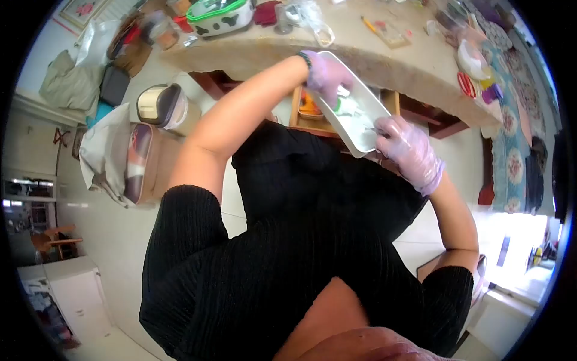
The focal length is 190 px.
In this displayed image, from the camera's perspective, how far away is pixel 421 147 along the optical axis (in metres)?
0.226

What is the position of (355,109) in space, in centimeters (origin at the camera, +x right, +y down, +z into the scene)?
(14.5, -13.7, 34.9)

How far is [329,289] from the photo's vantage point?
0.174 meters

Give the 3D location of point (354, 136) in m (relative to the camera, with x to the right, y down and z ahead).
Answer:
(0.141, -0.080, 0.357)

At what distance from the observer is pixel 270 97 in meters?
0.244

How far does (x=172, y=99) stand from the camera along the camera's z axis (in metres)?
0.669

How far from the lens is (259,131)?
0.416m

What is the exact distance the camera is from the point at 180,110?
0.726 m

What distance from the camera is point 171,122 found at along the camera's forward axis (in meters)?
0.697

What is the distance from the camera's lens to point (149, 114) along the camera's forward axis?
623 millimetres

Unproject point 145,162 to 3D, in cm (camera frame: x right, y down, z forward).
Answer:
(-56.3, -5.3, 59.0)

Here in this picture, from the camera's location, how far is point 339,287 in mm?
178
